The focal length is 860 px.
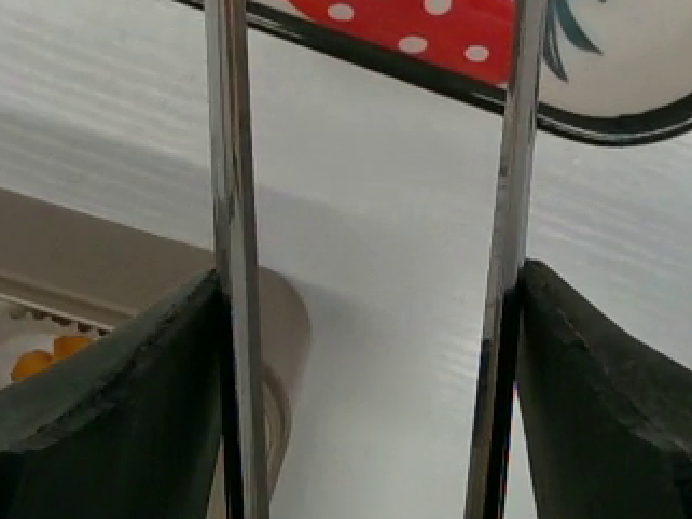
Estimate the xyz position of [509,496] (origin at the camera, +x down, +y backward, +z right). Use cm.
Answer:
(7.3, -26.9, 5.1)

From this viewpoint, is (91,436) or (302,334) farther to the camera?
(302,334)

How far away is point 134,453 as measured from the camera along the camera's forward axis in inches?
3.74

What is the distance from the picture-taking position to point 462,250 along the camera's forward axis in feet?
0.801

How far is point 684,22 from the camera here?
22.0 cm

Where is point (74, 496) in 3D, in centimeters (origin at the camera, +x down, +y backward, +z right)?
(2.1, -7.9, -2.4)

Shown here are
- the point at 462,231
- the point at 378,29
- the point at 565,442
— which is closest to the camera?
the point at 565,442

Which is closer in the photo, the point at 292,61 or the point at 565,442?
the point at 565,442

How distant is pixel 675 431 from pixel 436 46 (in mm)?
160

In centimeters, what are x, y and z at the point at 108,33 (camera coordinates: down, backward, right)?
(-6.1, -23.0, -6.4)

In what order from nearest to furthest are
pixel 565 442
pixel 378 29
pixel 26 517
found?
pixel 26 517 < pixel 565 442 < pixel 378 29

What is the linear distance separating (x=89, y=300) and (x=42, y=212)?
5.2 centimetres

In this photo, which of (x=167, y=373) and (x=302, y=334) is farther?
(x=302, y=334)

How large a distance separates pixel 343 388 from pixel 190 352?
14.5 cm

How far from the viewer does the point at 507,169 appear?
23.4cm

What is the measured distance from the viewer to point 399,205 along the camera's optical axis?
0.791 feet

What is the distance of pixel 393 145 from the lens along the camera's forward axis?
0.236 m

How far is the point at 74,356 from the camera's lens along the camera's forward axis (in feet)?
0.347

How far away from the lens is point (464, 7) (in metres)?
0.221

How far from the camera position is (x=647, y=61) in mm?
223

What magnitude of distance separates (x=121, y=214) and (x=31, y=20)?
5.8 cm

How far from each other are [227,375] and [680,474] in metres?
0.090

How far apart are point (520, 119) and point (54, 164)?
13.0cm
